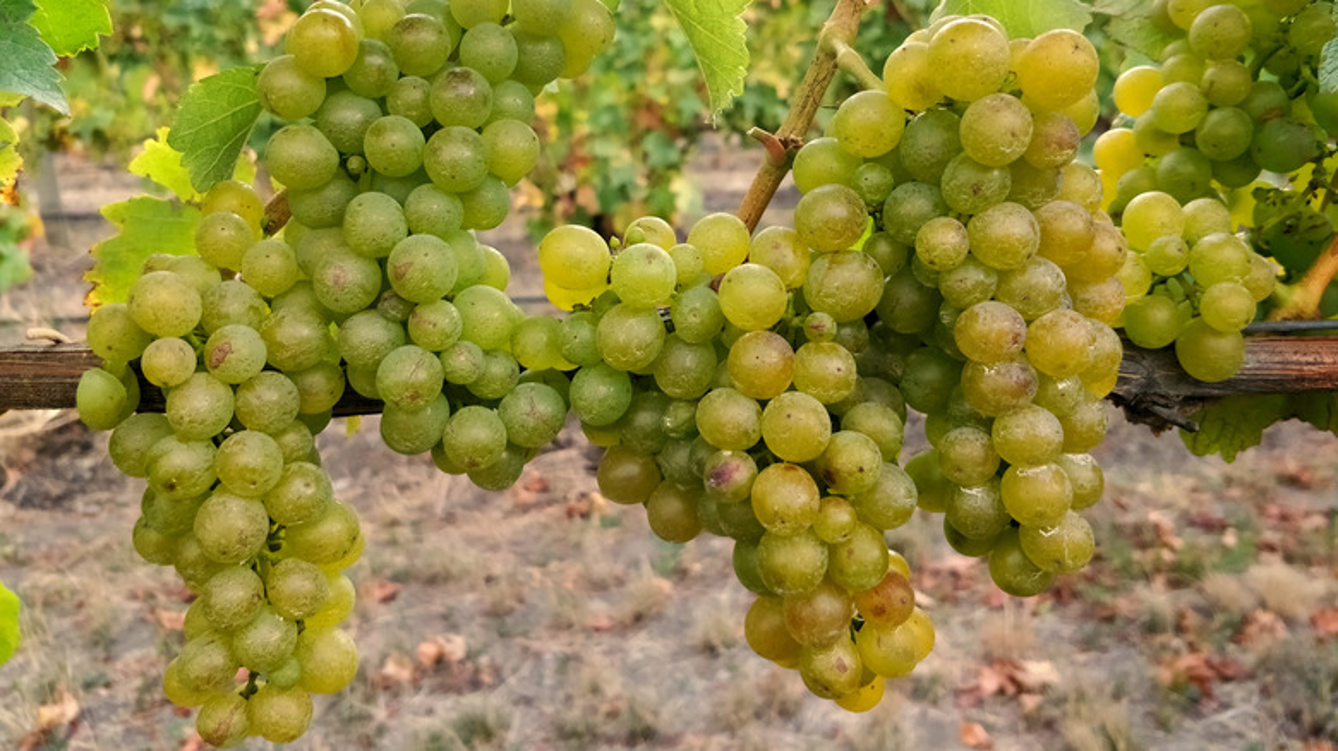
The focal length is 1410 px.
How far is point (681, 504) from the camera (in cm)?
30.8
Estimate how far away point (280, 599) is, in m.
0.285
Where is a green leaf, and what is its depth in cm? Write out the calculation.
Location: (215, 124)
Edges: (191, 182), (239, 69)
Apparent size = sqrt((239 - 191)**2 + (182 - 69)**2) = 123 px
True size ~ 2.8 cm
Distance from the camera = focal length * true size / apparent size = 1410 * 2.8 / 123 = 32.1 cm
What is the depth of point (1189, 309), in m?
0.339
